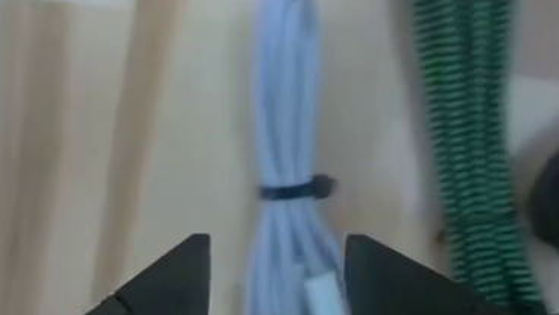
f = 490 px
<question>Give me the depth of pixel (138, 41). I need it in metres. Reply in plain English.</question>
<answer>Pixel (138, 41) lies at roughly 0.145 m from the camera.</answer>
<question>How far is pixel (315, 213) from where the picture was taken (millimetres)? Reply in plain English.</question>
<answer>From the viewpoint of this photo, pixel (315, 213) is 139 mm away.</answer>
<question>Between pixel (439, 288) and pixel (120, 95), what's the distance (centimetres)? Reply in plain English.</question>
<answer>Pixel (439, 288) and pixel (120, 95) are 10.6 cm apart.</answer>
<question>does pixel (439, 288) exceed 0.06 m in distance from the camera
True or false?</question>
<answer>true</answer>
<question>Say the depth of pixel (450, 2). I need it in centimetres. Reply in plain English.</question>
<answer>Along the camera's viewing axis, pixel (450, 2) is 13.3 cm out.</answer>
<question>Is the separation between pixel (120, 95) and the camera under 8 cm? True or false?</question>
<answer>false</answer>
